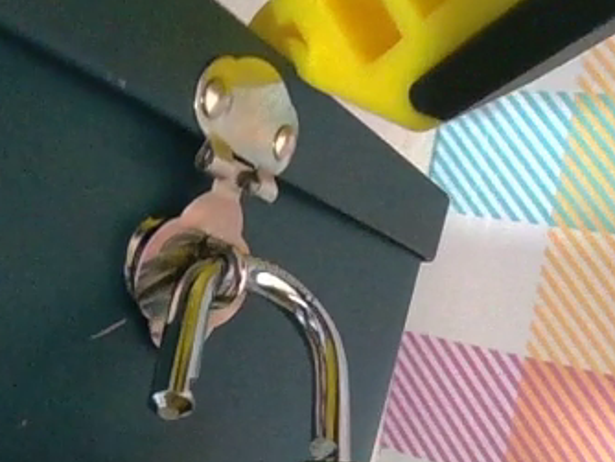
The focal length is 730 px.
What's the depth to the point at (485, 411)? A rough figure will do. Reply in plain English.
Looks like 47cm.

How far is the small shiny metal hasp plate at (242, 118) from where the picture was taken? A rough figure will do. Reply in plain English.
The small shiny metal hasp plate at (242, 118) sits about 9cm away.

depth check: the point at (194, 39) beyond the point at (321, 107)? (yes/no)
no

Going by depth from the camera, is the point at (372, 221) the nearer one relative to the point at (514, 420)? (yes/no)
yes

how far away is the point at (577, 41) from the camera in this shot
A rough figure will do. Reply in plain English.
Close to 7cm.

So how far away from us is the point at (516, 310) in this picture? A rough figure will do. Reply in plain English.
About 47cm.

